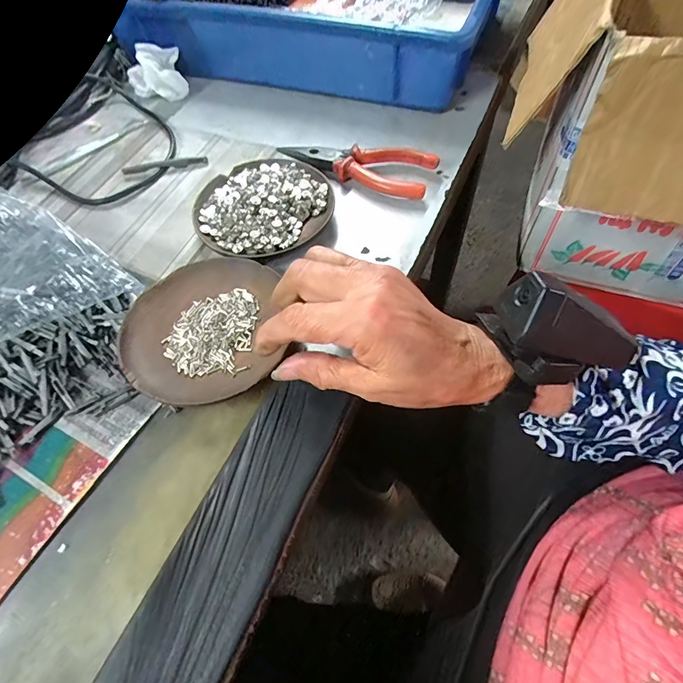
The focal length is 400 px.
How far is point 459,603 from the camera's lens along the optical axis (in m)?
0.670

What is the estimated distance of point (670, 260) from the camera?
381 mm

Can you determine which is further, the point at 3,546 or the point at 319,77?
the point at 319,77

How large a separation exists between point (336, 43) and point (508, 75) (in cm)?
20.7

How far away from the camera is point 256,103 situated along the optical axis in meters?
0.444

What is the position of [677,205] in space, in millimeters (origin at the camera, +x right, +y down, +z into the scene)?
(247, -100, 297)

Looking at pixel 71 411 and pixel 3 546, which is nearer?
pixel 3 546

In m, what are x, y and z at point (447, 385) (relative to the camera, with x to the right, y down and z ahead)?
(0.055, 0.022, 0.208)

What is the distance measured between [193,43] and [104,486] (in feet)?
1.529

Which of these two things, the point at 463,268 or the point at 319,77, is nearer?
the point at 319,77

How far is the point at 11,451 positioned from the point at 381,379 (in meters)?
0.226

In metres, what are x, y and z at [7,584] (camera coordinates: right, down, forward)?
(-0.172, 0.125, 0.208)

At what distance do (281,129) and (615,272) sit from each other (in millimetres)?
375

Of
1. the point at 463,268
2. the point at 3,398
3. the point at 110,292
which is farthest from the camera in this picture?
the point at 463,268

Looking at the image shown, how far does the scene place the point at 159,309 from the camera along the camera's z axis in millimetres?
282

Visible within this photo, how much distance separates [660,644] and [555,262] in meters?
0.353

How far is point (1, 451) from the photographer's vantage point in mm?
243

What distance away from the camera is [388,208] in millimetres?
352

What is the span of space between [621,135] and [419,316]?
23.5cm

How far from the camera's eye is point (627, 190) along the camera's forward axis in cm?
30.5

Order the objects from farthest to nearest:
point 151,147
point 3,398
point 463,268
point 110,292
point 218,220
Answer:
point 463,268 → point 151,147 → point 218,220 → point 110,292 → point 3,398

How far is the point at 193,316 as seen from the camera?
11.04 inches

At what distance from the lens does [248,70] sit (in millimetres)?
448
